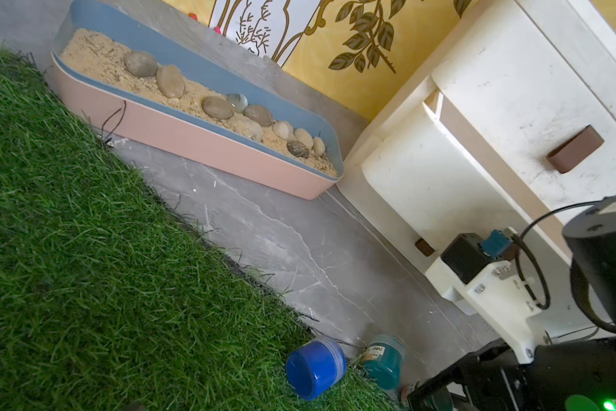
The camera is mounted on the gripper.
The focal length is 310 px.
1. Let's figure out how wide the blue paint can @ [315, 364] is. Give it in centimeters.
The width of the blue paint can @ [315, 364] is 4.4 cm.
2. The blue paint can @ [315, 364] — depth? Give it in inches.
The camera is separated from the blue paint can @ [315, 364] by 8.5 in.
